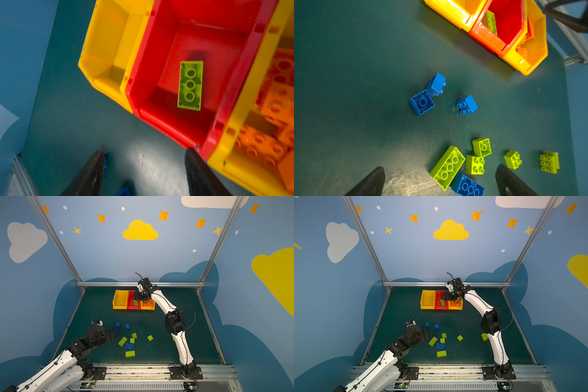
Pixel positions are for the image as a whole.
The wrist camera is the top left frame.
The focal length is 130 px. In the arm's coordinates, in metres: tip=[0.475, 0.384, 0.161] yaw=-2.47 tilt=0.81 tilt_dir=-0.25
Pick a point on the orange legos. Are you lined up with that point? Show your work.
Orange legos: pixel (287, 115)
Spot straight below the gripper: (176, 131)
Offset right in the picture ≈ 0.104 m
Offset up in the picture ≈ 0.023 m
Picture right, in the arm's axes = (cos(yaw), sin(yaw)) = (cos(-2.47), sin(-2.47)) = (-0.783, -0.622)
Picture up, in the arm's axes = (-sin(yaw), cos(yaw)) = (0.622, -0.783)
Move = offset right · picture right + offset up · picture up = 0.104 · (-0.783, -0.622) + 0.023 · (0.622, -0.783) = (-0.067, -0.083) m
Target = tip + move = (0.475, 0.384) + (-0.067, -0.083) = (0.408, 0.301) m
Length of the move = √((-0.067)² + (-0.083)²) = 0.107 m
Lined up (within 0.02 m)? 0.107 ≥ 0.02, so no
